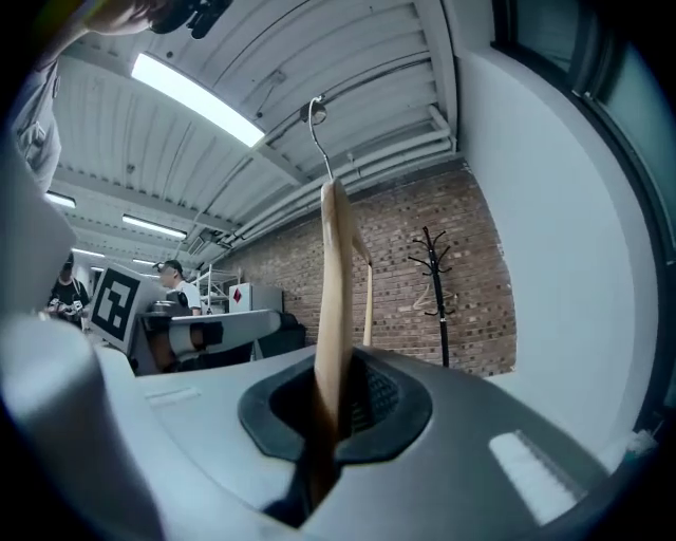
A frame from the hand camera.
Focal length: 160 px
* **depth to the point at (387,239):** 1.560m
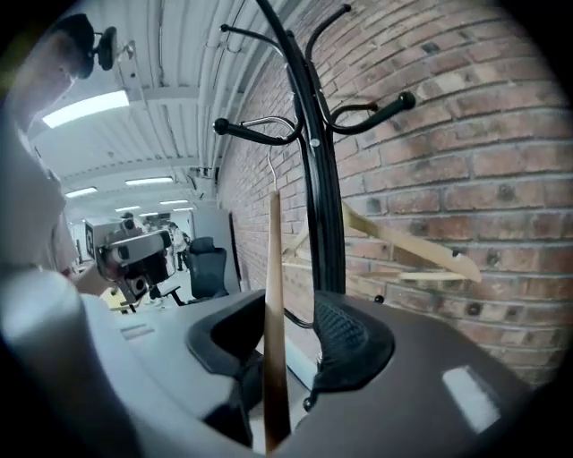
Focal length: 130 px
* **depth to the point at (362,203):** 0.319m
